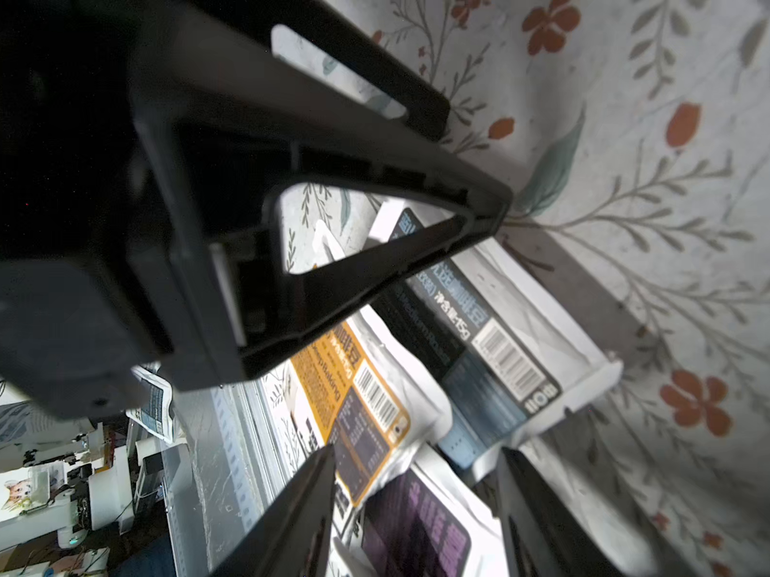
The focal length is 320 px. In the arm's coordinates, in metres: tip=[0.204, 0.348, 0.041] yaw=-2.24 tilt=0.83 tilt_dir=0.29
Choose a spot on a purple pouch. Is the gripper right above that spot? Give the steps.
Purple pouch: pixel (416, 530)
Where the gripper would land: (461, 441)
Offset right in the picture ~ -0.022 m
Offset up in the picture ~ -0.040 m
Picture right, in the arm's axes = (cos(yaw), sin(yaw)) = (cos(-2.24), sin(-2.24)) = (-0.620, -0.784)
Picture up, in the arm's axes = (-sin(yaw), cos(yaw)) = (0.784, -0.620)
Move = offset right * picture right + offset up * picture up = -0.022 * (-0.620, -0.784) + (-0.040) * (0.784, -0.620) = (-0.018, 0.042) m
New position = tip + move = (0.204, 0.348) + (-0.018, 0.042) = (0.186, 0.390) m
Distance to move = sqrt((-0.018)**2 + 0.042**2) = 0.046 m
Lined up (within 0.02 m)? 0.046 >= 0.02, so no
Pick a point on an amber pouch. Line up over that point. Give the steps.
Amber pouch: pixel (356, 399)
Where the gripper would land: (461, 441)
Offset right in the picture ~ -0.035 m
Offset up in the picture ~ 0.009 m
Picture right, in the arm's axes = (cos(yaw), sin(yaw)) = (cos(-2.24), sin(-2.24)) = (-0.620, -0.784)
Picture up, in the arm's axes = (-sin(yaw), cos(yaw)) = (0.784, -0.620)
Move = offset right * picture right + offset up * picture up = -0.035 * (-0.620, -0.784) + 0.009 * (0.784, -0.620) = (0.029, 0.022) m
New position = tip + move = (0.204, 0.348) + (0.029, 0.022) = (0.233, 0.370) m
Distance to move = sqrt(0.029**2 + 0.022**2) = 0.036 m
Lined up to begin with (within 0.02 m)? 0.036 >= 0.02, so no
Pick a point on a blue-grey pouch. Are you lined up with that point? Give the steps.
Blue-grey pouch: pixel (496, 360)
Where the gripper would land: (461, 441)
Offset right in the picture ~ 0.014 m
Offset up in the picture ~ 0.029 m
Picture right, in the arm's axes = (cos(yaw), sin(yaw)) = (cos(-2.24), sin(-2.24)) = (-0.620, -0.784)
Picture up, in the arm's axes = (-sin(yaw), cos(yaw)) = (0.784, -0.620)
Move = offset right * picture right + offset up * picture up = 0.014 * (-0.620, -0.784) + 0.029 * (0.784, -0.620) = (0.014, -0.029) m
New position = tip + move = (0.204, 0.348) + (0.014, -0.029) = (0.218, 0.319) m
Distance to move = sqrt(0.014**2 + (-0.029)**2) = 0.032 m
Lined up (within 0.02 m)? 0.032 >= 0.02, so no
